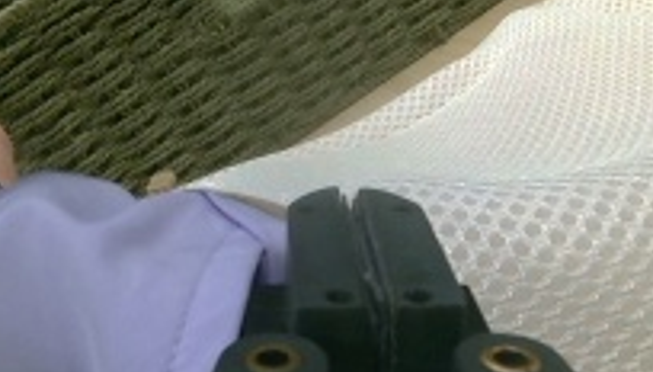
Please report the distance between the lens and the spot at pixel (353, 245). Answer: 9.4 centimeters
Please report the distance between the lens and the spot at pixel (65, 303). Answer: 9.3 centimeters
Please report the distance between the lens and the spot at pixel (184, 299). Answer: 9.1 centimeters
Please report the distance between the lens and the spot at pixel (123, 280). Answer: 9.5 centimeters
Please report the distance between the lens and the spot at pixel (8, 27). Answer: 26.5 centimeters
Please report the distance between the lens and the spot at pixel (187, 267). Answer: 9.5 centimeters
